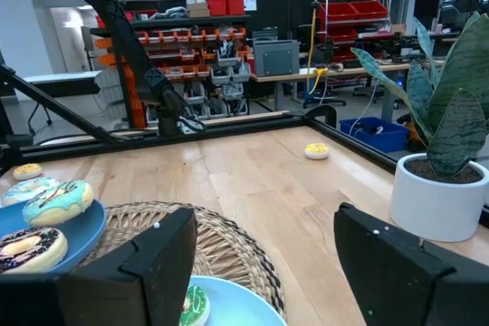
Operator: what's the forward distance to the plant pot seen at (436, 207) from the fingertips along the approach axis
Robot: 0.195 metres.
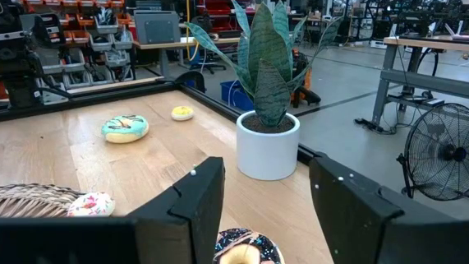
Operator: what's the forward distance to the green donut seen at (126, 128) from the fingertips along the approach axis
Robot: 0.348 metres.
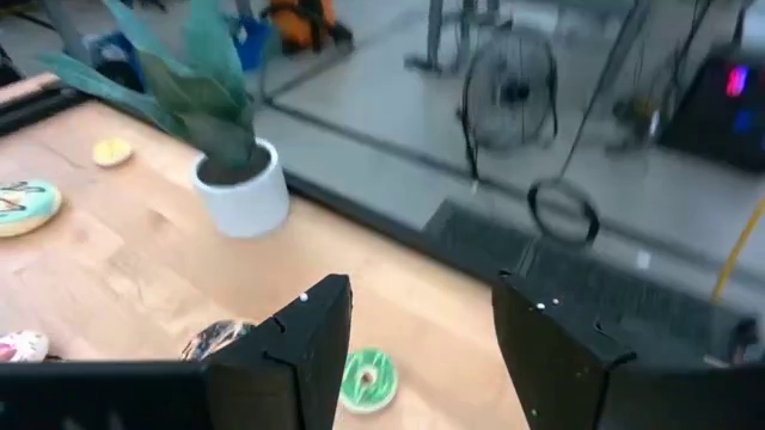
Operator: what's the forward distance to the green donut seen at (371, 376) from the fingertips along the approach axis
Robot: 0.157 metres.
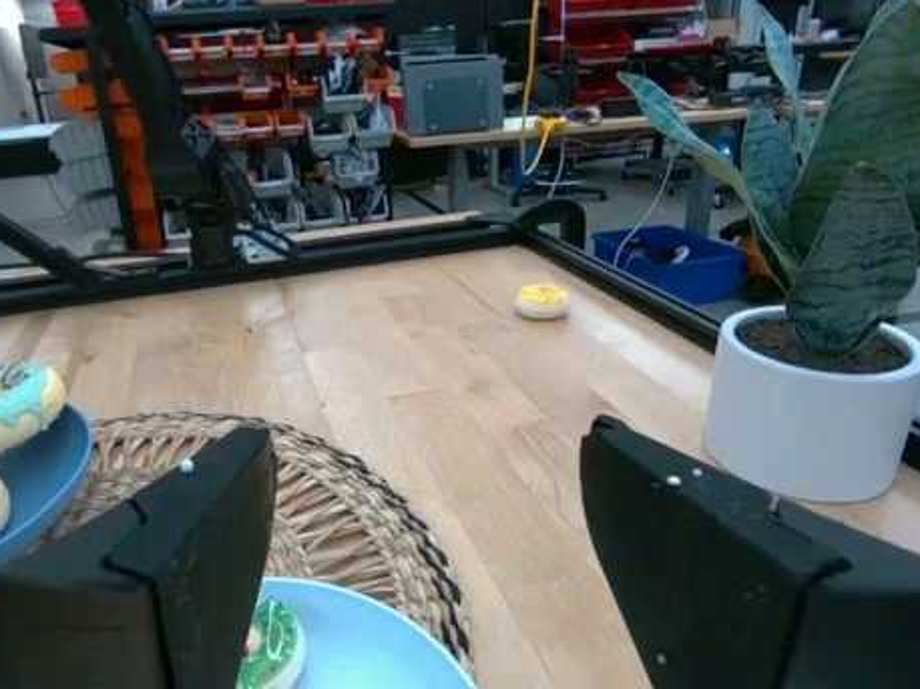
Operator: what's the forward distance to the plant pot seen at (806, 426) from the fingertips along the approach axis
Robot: 0.195 metres.
